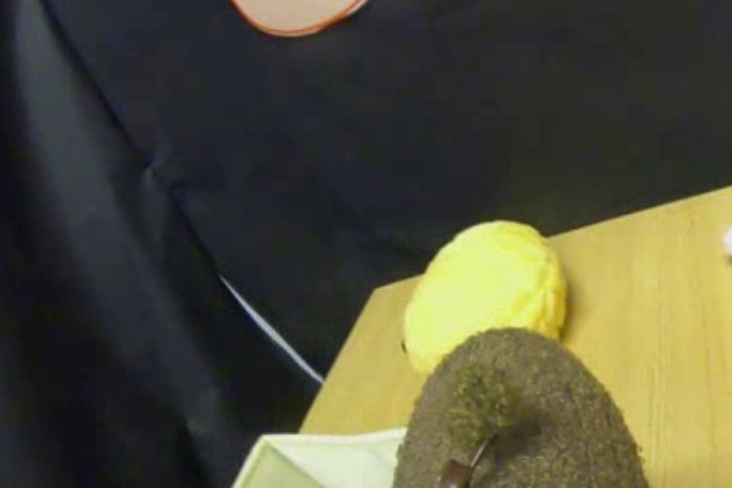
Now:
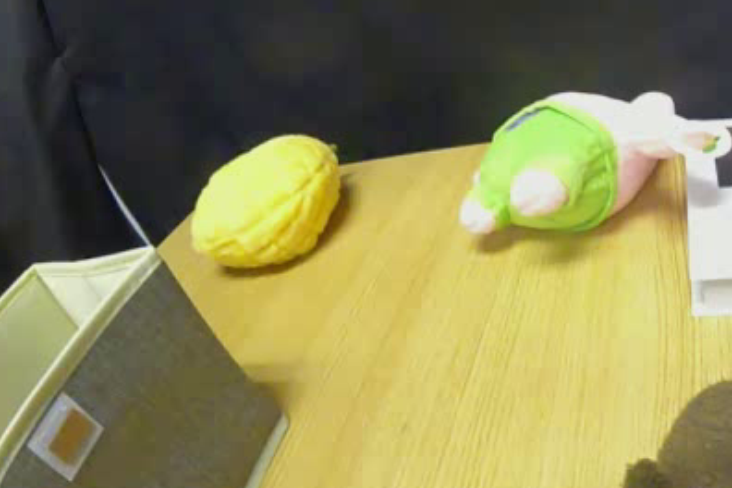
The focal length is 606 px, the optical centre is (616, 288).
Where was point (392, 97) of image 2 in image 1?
[552, 163]
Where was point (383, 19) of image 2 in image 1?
[532, 80]
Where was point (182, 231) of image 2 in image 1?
[367, 344]
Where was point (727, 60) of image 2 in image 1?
out of view
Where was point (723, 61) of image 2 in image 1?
out of view
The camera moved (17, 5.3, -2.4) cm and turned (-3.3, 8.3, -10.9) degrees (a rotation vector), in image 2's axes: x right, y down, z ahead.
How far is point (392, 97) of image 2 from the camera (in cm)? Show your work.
Match in image 1: (552, 163)
Lens distortion: too large to triangulate
Depth ≈ 78.6 cm
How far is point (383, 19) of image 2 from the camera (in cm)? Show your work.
Match in image 1: (532, 80)
Lens distortion: too large to triangulate
Depth ≈ 69.6 cm
